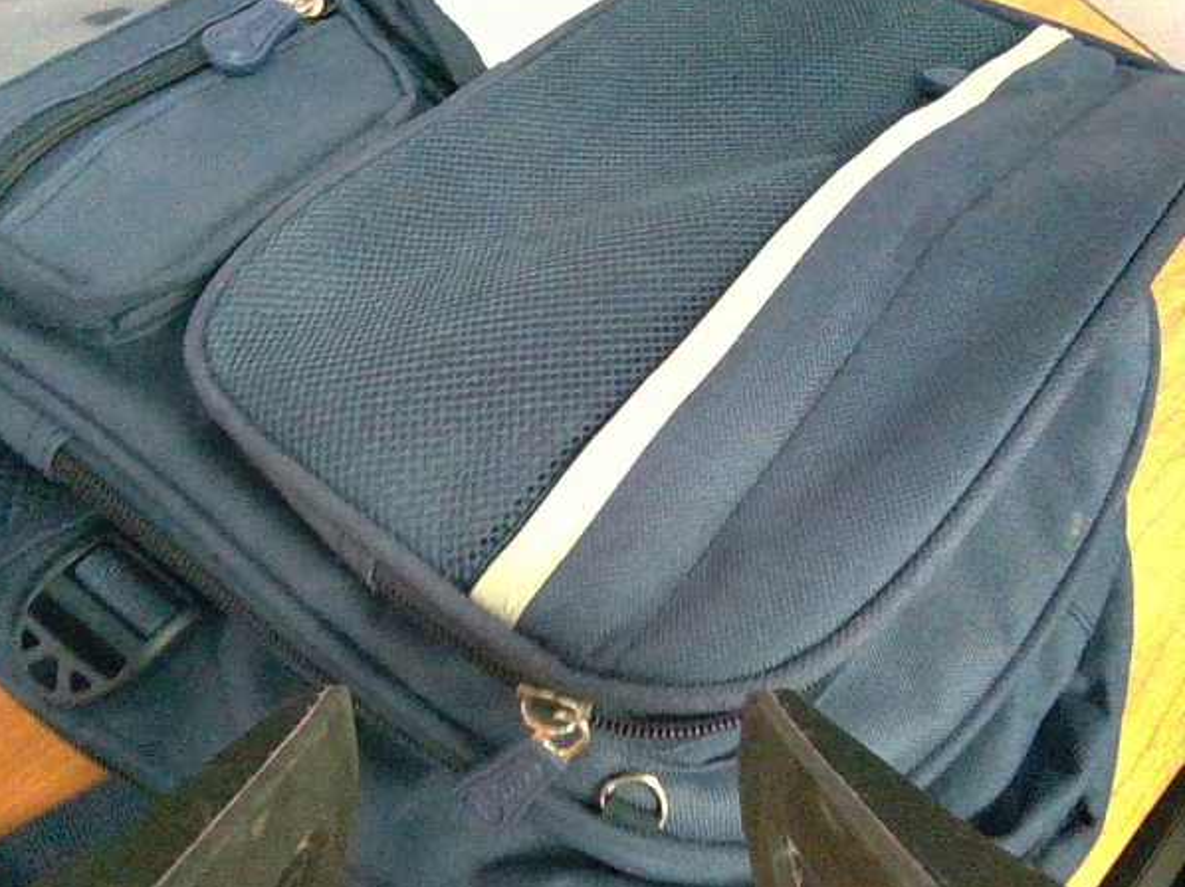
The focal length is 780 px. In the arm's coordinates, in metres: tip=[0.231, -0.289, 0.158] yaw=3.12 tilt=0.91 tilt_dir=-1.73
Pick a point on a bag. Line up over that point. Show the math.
Bag: pixel (698, 367)
Going straight down, the gripper lands at: (505, 769)
Error right in the image ≈ 0.032 m
Error up in the image ≈ 0.070 m
Image right, in the arm's axes = (cos(yaw), sin(yaw)) = (cos(3.12), sin(3.12)) = (-1.000, 0.022)
Image up, in the arm's axes = (-sin(yaw), cos(yaw)) = (-0.022, -1.000)
Move = error right * image right + error up * image up = 0.032 * (-1.000, 0.022) + 0.070 * (-0.022, -1.000) = (-0.034, -0.069) m
Goal = tip + move = (0.231, -0.289) + (-0.034, -0.069) = (0.197, -0.358) m
Length of the move = sqrt((-0.034)^2 + (-0.069)^2) = 0.077 m
Lined up to begin with (within 0.02 m)? 0.077 >= 0.02, so no
